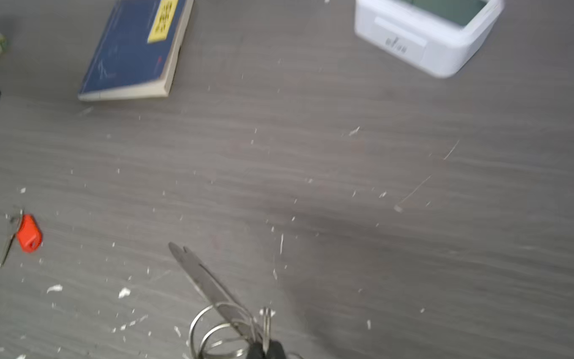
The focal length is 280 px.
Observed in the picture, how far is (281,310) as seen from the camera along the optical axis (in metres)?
0.236

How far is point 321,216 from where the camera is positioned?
0.270 meters

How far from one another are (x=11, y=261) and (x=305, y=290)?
0.309 meters

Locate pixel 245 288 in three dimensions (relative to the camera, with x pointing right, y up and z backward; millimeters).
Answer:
(-38, -91, -245)

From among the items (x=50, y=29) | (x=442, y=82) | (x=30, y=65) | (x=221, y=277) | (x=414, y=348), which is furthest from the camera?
(x=50, y=29)

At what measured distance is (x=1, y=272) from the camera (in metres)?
0.270

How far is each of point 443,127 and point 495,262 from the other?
0.418 feet

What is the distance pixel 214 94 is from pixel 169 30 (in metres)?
0.119

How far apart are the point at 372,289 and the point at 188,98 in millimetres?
289

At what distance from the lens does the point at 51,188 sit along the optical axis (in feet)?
1.021

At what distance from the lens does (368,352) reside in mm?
218

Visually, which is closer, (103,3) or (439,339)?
(439,339)

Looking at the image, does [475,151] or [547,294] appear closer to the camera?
[547,294]

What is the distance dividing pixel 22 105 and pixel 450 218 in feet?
1.785

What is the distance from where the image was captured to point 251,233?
0.268 meters

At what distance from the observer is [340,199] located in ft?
0.905

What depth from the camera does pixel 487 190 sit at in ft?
0.881

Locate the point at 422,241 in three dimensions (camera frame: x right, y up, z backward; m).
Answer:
(0.116, -0.051, -0.253)

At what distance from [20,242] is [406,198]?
0.400 m

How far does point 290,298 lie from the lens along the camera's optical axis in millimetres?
239

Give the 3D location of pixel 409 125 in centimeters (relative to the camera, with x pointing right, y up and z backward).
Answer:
(12.5, 5.1, -30.7)

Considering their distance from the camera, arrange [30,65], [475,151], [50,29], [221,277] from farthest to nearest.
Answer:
[50,29] → [30,65] → [475,151] → [221,277]

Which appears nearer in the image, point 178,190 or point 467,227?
point 467,227
